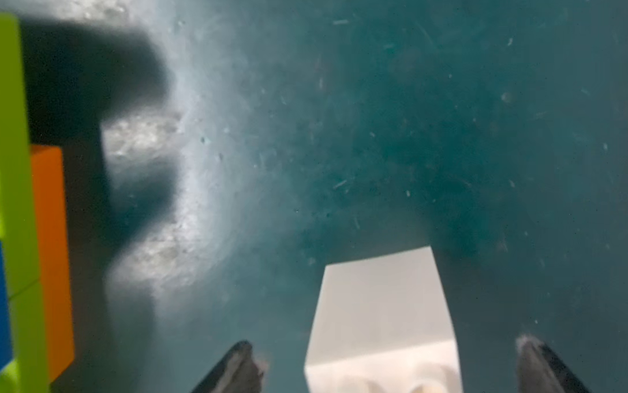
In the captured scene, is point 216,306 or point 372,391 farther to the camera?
point 216,306

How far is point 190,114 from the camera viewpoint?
0.12 meters

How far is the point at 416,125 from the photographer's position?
0.359ft

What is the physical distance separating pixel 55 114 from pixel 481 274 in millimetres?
133

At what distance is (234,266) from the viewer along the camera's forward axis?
12.8cm

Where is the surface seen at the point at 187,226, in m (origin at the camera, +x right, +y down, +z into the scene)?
(-0.036, 0.007, 0.125)

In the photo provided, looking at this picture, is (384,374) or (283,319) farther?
(283,319)

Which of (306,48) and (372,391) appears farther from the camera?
(306,48)

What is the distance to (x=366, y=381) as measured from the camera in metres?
0.09

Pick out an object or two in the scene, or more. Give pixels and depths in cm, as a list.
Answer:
- white brick [385, 369]: 8.4 cm

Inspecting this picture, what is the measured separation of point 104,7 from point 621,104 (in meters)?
0.15

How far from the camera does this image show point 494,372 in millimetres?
131

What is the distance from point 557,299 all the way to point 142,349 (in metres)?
0.13

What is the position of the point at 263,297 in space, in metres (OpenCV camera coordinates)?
(-0.015, 0.029, 0.130)

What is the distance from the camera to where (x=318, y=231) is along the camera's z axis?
0.12 meters

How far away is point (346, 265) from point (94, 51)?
0.09 m

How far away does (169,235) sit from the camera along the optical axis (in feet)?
0.41

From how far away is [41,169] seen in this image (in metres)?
0.11
